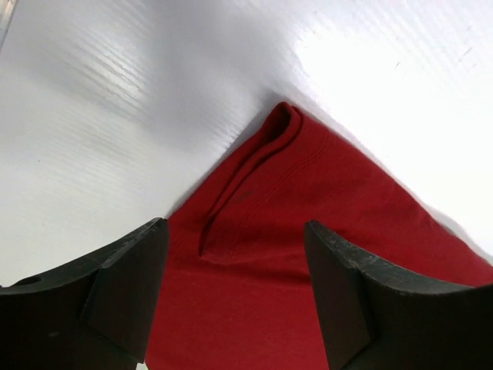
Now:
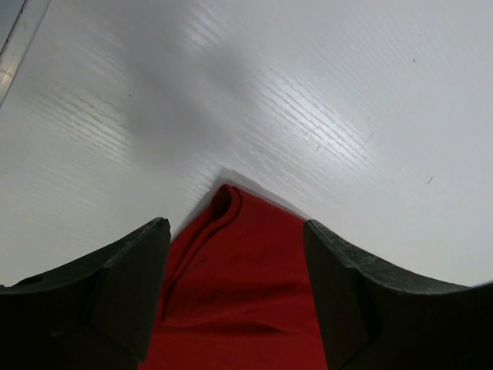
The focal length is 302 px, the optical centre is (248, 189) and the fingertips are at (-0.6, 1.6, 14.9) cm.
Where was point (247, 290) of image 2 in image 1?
[292, 233]
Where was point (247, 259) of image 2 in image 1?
[297, 196]
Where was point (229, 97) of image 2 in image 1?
out of view
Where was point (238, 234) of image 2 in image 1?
[292, 164]
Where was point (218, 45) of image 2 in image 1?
out of view
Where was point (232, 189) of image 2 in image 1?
[291, 108]
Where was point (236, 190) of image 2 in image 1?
[295, 109]
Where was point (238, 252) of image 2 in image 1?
[288, 186]
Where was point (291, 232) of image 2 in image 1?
[352, 167]
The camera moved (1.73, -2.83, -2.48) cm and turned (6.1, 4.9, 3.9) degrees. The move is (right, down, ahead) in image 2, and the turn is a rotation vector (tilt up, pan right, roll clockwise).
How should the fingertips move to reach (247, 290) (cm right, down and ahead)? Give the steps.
Match in image 1: (292, 233)
Lens distortion: small
Without the rotation = (292, 233) rotated by (-6.1, -4.9, -3.9) degrees = (271, 264)
Shift in y = 264 - 290 = -26 px
Pixels from centre = 264 - 189 = 75 px
Depth = (focal length · move down - pixels from centre · move ahead) / shift = (302 · (-2.83) - 75 · (-2.48)) / (-26) = (-854.66 - (-186)) / (-26) = -668.66 / (-26) = 25.7 cm
Right of the camera = (x - centre x) · depth / focal length = (247 - 248) · 25.7 / 302 = -0.1 cm
Down from the camera = (y - centre y) · depth / focal length = (290 - 189) · 25.7 / 302 = 8.6 cm
From the fingertips = (right, down, depth) - fingertips = (-0.1, 8.6, 25.7) - (-0.6, 1.6, 14.9) = (0.5, 7.0, 10.8) cm
Between the fingers? no
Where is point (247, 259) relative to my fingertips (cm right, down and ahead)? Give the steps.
Match in image 1: (297, 196)
Lens distortion: small
Without the rotation = (297, 196) rotated by (-6.1, -4.9, -3.9) degrees = (273, 226)
Shift in y = 226 - 259 = -33 px
Pixels from centre = 226 - 189 = 37 px
Depth = (focal length · move down - pixels from centre · move ahead) / shift = (302 · (-2.83) - 37 · (-2.48)) / (-33) = (-854.66 - (-91.76)) / (-33) = -762.9 / (-33) = 23.1 cm
Right of the camera = (x - centre x) · depth / focal length = (247 - 248) · 23.1 / 302 = -0.1 cm
Down from the camera = (y - centre y) · depth / focal length = (259 - 189) · 23.1 / 302 = 5.4 cm
From the fingertips = (right, down, depth) - fingertips = (-0.1, 5.4, 23.1) - (-0.6, 1.6, 14.9) = (0.5, 3.8, 8.2) cm
Between the fingers? no
